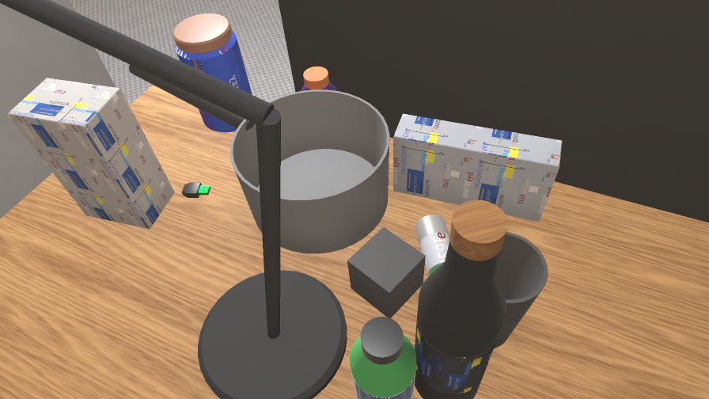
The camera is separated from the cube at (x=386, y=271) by 18.0in.
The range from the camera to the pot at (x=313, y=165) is 24.5in.
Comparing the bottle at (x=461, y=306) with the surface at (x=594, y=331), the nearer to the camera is the bottle at (x=461, y=306).
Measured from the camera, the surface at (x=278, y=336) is 18.0in away.
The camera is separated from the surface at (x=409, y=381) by 14.2in.
